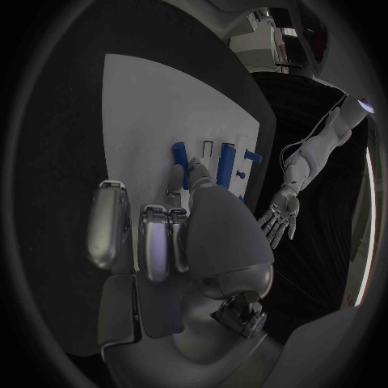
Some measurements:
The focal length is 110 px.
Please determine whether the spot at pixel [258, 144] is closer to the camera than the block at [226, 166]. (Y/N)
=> N.
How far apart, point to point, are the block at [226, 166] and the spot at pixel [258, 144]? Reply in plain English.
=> Straight-line distance, the block at [226, 166] to the spot at pixel [258, 144]: 27.2 cm.
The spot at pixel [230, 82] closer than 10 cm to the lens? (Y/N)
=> N.
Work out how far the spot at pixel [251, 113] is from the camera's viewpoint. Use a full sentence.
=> Seen from the camera, the spot at pixel [251, 113] lies at a depth of 24.5 cm.
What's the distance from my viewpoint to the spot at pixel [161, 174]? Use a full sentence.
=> The spot at pixel [161, 174] lies at roughly 12.9 cm from the camera.
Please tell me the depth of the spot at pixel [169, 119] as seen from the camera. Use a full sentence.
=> In this image, the depth of the spot at pixel [169, 119] is roughly 11.3 cm.
